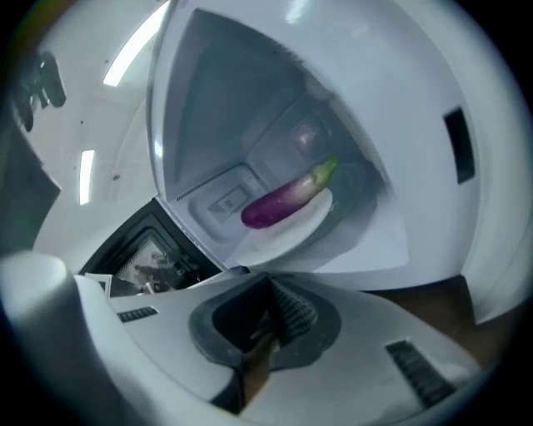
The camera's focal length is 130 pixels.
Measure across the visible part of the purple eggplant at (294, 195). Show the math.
Physical size ≈ 14.9 cm
Edge pixels: (244, 223), (333, 174)
Size in the image = √((333 − 244)² + (223 − 174)²) = 102 px
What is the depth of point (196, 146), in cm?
14.4
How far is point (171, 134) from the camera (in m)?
0.09
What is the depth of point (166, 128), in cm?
8.0
